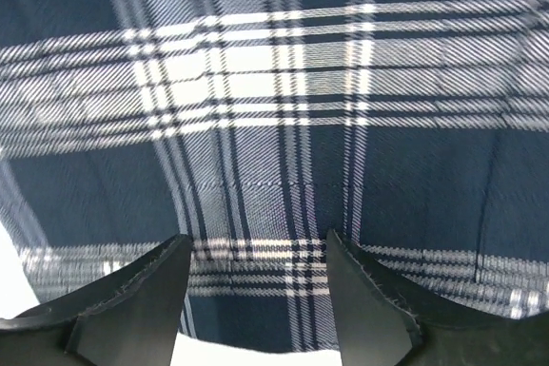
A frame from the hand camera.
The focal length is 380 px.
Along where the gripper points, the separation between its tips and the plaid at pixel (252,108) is 2.8 cm.
